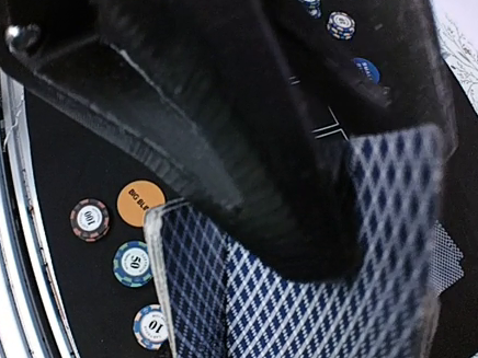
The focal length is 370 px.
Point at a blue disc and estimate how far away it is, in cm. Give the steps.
Location: (131, 265)
Endpoints: (127, 242), (134, 287)
Size in pixels = sqrt((134 - 127)^2 + (287 - 242)^2) = 46 px
Actual size: about 4.2 cm
Distance from the camera = focal length * actual size / size in pixels = 370 * 4.2 / 46 = 33.8 cm
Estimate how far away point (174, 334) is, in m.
0.064
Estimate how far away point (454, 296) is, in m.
0.370
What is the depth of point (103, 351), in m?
0.297
